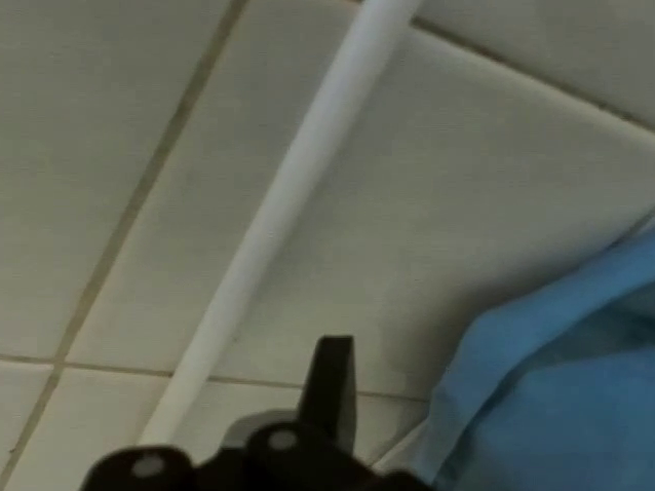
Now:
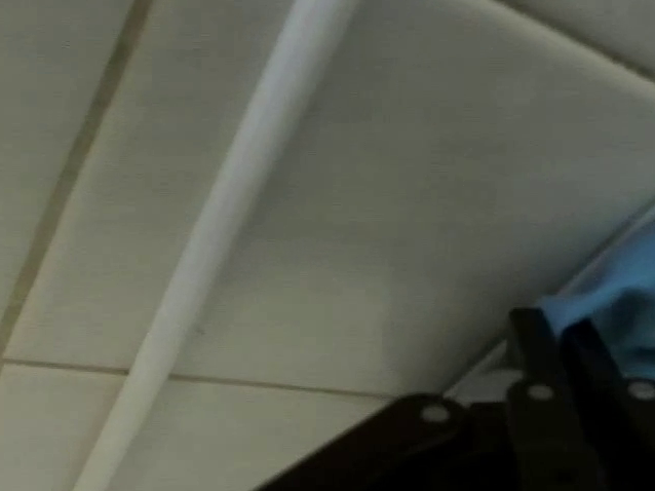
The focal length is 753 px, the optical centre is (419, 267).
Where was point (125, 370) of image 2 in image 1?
[170, 373]
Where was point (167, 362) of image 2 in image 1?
[207, 366]
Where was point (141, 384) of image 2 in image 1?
[183, 386]
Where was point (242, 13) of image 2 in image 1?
[284, 79]
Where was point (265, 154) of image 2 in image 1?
[299, 191]
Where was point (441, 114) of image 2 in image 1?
[451, 154]
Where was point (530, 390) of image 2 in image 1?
on the gripper
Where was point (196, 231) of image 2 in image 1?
[237, 255]
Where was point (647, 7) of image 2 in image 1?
[629, 64]
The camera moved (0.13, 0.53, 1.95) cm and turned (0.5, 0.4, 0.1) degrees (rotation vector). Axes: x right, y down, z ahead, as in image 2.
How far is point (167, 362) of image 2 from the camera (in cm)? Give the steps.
Match in image 1: (207, 366)
Lens distortion: small
Corrected for the turn = (207, 366) rotated by (-0.5, -0.4, -0.1) degrees = (201, 373)
Shift in x = 201 - 167 = 34 px
Pixels from centre = 201 - 419 = -218 px
Depth = (focal length · move right - pixels from centre · move ahead) / shift = (753 · 0.13 - (-218) · 1.95) / 34 = (97.89 - (-425.1)) / 34 = 522.99 / 34 = 15.4 cm
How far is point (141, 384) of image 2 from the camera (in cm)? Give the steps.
Match in image 1: (183, 386)
Lens distortion: small
Corrected for the turn = (183, 386) rotated by (-0.5, -0.4, -0.1) degrees = (177, 393)
Shift in x = 177 - 141 = 36 px
Pixels from centre = 177 - 419 = -242 px
Depth = (focal length · move right - pixels from centre · move ahead) / shift = (753 · 0.13 - (-242) · 1.95) / 36 = (97.89 - (-471.9)) / 36 = 569.79 / 36 = 15.8 cm
